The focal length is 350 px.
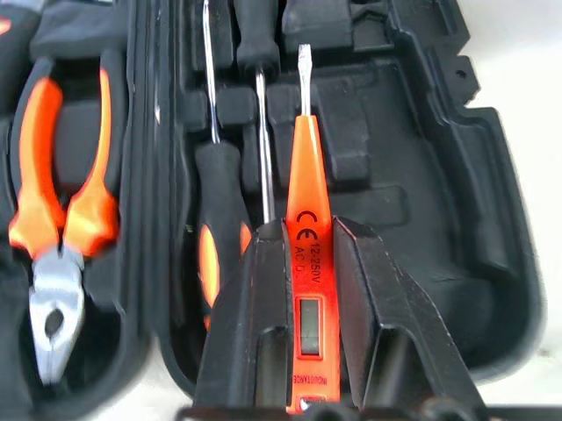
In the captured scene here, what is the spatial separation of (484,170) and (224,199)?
10.5cm

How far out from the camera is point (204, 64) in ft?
0.53

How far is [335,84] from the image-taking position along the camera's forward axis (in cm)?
15.9

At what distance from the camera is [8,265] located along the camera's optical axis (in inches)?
5.43

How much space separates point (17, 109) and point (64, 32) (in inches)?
1.85

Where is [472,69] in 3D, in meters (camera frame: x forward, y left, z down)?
(0.156, -0.088, -0.065)

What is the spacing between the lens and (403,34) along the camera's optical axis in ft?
0.53

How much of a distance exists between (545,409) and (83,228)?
14.7 centimetres

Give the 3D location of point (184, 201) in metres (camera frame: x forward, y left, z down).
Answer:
(0.138, 0.038, -0.004)

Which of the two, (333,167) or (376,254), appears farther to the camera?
(333,167)

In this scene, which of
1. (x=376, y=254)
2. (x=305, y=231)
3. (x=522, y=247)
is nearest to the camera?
(x=376, y=254)

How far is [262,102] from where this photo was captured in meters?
0.16

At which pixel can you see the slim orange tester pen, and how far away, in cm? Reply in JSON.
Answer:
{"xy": [306, 220], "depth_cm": 9.8}

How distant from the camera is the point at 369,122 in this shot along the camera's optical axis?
6.32 inches

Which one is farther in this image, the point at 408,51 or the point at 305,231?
the point at 408,51

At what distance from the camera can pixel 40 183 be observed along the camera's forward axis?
147mm

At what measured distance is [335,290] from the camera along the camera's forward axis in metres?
0.10
